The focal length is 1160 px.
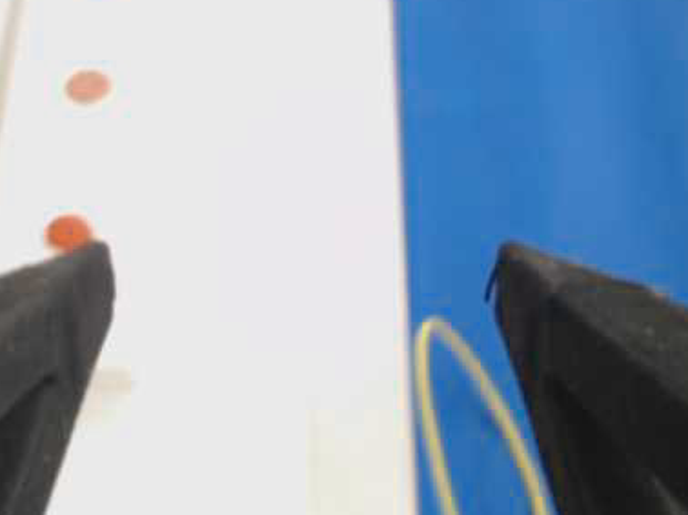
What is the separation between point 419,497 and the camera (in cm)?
35.6

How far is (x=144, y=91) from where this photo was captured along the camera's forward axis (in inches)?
16.94

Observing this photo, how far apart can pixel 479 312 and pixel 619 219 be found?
0.208ft

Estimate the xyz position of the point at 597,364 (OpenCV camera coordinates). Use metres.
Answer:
(0.025, 0.011, 0.116)

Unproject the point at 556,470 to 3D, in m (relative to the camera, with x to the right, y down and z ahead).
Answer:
(0.025, 0.025, 0.139)

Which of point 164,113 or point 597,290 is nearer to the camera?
point 597,290

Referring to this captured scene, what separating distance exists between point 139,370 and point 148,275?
0.036 m

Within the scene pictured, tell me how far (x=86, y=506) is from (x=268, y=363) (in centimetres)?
7.4

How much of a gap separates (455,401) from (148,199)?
0.129 m

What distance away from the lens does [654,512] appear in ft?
0.399

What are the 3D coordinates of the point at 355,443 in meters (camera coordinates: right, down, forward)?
(0.004, 0.058, 0.365)

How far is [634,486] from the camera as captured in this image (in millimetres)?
125

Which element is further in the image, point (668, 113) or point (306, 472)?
point (668, 113)

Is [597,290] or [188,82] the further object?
[188,82]

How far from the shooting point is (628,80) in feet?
1.413

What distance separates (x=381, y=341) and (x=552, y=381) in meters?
0.248

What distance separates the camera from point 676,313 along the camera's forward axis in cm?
11.7

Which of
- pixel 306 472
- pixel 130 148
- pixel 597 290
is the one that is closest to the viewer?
pixel 597 290

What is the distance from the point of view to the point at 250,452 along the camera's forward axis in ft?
1.184

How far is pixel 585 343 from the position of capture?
120mm

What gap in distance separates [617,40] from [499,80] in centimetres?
4.7

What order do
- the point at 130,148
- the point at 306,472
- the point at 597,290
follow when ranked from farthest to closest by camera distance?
the point at 130,148 → the point at 306,472 → the point at 597,290

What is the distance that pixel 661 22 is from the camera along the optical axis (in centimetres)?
44.2
